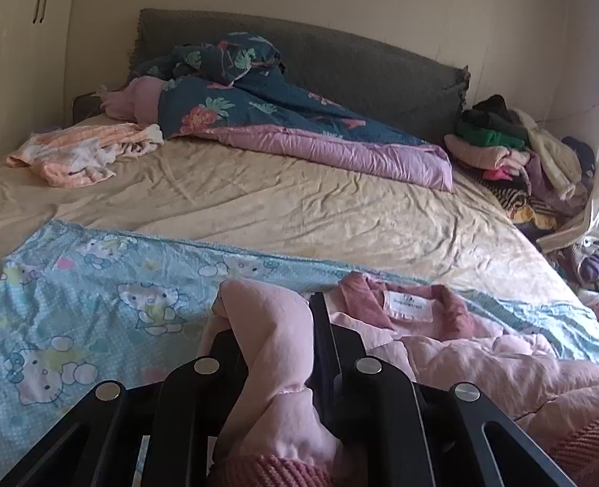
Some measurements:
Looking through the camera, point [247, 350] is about 8.6 centimeters away.
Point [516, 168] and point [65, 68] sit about 311.7 centimeters from each other.
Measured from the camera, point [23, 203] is 52.9 centimeters away.
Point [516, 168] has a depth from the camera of 141.5 centimeters.
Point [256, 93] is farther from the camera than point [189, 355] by 91.4 centimeters.
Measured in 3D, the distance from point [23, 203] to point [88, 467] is 77.6 centimeters.
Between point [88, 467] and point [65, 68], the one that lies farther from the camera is point [65, 68].
